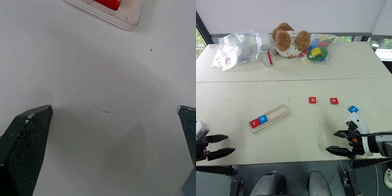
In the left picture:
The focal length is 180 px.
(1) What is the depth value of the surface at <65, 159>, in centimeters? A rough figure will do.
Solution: 10
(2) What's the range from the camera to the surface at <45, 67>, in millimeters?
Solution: 109
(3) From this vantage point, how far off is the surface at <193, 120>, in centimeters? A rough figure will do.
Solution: 9
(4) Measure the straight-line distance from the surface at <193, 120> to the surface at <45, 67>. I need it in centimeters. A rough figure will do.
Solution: 9
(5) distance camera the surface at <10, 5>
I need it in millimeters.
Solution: 113
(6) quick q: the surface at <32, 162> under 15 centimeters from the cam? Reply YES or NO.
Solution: YES
